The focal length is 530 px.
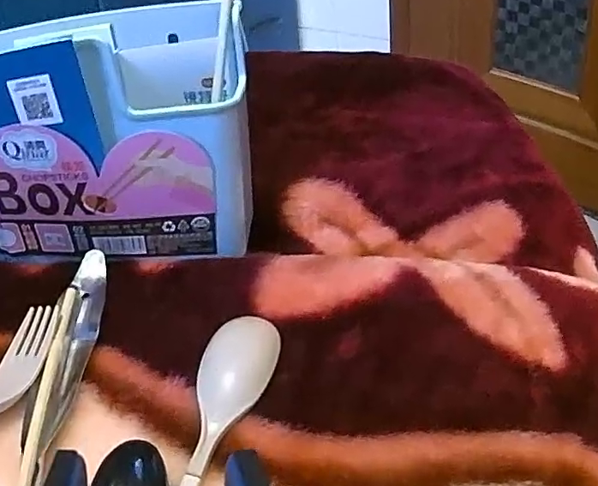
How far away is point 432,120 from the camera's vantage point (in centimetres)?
37.7

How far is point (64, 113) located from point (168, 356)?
11.2 cm

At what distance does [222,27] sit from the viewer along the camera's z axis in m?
0.242

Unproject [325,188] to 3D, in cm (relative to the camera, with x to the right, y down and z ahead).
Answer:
(1.6, -3.2, 30.7)

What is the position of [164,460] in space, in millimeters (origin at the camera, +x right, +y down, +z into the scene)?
(-44, 74, 163)

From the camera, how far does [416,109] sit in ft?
1.292

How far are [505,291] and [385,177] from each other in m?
0.110

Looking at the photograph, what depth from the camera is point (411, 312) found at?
0.725 feet

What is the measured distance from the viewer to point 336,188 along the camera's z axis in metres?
0.306

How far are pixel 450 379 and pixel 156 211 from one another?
14.9 cm

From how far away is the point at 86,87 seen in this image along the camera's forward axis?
0.646 feet

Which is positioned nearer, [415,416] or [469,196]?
[415,416]

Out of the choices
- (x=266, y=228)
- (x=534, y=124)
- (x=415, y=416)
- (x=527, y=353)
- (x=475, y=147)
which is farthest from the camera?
(x=534, y=124)

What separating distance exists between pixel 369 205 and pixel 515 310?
10.9 cm

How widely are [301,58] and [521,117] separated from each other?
3.540 ft

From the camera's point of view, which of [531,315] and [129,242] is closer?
[531,315]

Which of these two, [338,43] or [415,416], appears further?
[338,43]

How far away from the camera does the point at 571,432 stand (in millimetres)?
174

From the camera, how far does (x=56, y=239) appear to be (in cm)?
24.5

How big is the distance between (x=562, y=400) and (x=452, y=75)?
0.349 metres

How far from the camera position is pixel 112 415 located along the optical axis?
0.176 m

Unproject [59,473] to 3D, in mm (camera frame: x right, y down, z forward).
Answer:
(-48, 47, 92)

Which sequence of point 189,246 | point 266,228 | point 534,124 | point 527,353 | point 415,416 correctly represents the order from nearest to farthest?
point 415,416 < point 527,353 < point 189,246 < point 266,228 < point 534,124
